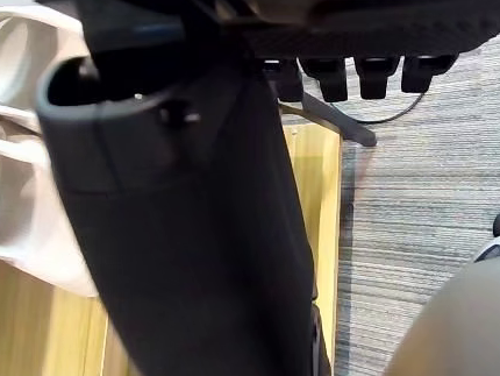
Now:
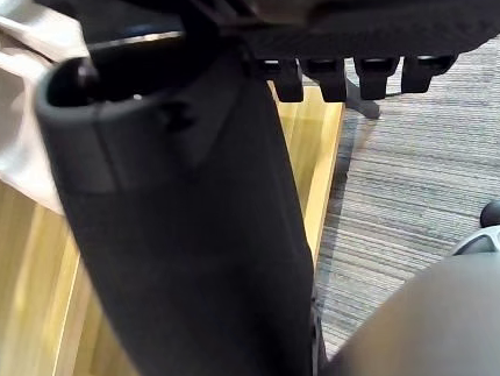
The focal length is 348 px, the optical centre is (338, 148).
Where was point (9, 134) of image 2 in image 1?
[22, 221]
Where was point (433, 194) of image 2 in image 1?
[441, 213]
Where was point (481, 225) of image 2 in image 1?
[495, 236]
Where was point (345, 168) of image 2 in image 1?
[351, 198]
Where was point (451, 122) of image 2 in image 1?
[448, 139]
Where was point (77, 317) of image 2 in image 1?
out of view
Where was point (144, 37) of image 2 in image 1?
moved
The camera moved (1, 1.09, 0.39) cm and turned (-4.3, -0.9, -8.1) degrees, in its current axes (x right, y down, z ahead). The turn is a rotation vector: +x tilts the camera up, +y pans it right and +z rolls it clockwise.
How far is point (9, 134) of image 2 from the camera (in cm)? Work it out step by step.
Same point in image 1: (22, 221)
Lens distortion: small
Without the rotation = (22, 221) rotated by (4.3, 0.9, 8.1) degrees = (29, 150)
Disparity in x = 29 − 9 = 20 px
Pixels from centre = 29 − 338 = -309 px
Depth = (focal length × move right − pixels from centre × move ahead) / disparity = (348 × 1 − (-309) × 0.39) / 20 = (348 − (-120.51)) / 20 = 468.51 / 20 = 23.4 cm
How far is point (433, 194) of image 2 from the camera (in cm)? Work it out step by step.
Same point in image 1: (441, 213)
Lens distortion: small
Without the rotation = (441, 213) rotated by (4.3, 0.9, 8.1) degrees = (437, 201)
Disparity in y = 201 − 194 = 7 px, too small to triangulate
Depth ≈ 57.2 cm
